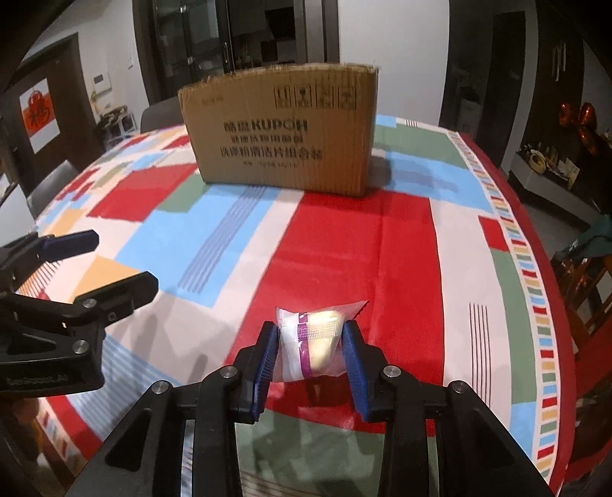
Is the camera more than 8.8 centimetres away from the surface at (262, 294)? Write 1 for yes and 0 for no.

1

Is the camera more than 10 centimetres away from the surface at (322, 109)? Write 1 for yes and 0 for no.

1

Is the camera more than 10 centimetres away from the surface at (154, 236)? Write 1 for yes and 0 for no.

1

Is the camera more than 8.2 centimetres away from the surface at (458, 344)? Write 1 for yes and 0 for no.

1

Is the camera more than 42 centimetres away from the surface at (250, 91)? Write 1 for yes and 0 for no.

0

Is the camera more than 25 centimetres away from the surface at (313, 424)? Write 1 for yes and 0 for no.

0

